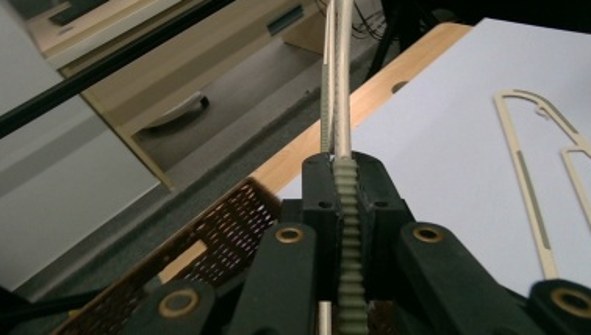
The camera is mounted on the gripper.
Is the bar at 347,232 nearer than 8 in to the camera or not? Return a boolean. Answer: true
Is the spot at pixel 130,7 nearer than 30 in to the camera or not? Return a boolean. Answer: false
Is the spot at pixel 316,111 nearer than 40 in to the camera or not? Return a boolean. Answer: false
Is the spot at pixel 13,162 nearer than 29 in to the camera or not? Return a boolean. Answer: false
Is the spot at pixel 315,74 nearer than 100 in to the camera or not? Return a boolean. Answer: true
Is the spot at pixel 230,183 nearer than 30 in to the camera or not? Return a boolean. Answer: false
